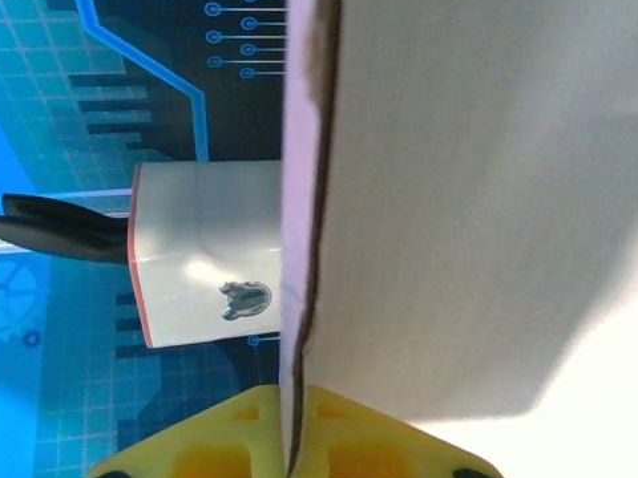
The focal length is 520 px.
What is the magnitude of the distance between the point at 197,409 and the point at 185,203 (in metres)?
0.451

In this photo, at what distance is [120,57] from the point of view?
0.573 meters

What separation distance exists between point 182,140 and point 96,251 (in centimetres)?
32.0

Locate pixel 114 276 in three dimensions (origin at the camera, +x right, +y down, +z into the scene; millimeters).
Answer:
(-331, 61, 824)

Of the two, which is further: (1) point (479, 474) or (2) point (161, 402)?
(2) point (161, 402)

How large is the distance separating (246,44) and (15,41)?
25.1 cm

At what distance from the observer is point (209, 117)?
2.241 feet

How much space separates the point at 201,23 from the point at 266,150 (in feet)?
0.804

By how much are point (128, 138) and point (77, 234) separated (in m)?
0.305

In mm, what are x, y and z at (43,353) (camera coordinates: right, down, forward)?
(-412, 172, 752)

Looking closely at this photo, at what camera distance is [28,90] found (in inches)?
23.19

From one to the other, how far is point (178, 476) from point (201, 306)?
0.356 metres

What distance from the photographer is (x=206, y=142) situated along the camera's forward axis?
2.382ft

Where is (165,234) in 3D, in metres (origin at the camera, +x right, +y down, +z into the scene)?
(-0.115, -0.004, 0.382)

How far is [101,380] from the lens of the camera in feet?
2.457

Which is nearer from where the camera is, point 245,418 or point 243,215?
point 245,418

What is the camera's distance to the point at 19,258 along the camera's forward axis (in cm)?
81.3

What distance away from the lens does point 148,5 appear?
20.54 inches

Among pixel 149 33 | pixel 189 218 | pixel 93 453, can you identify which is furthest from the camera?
pixel 93 453

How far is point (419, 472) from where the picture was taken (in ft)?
0.216

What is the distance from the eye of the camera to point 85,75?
58.5 centimetres

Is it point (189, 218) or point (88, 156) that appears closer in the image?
point (189, 218)

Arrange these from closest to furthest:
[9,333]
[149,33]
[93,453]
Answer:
[149,33]
[93,453]
[9,333]
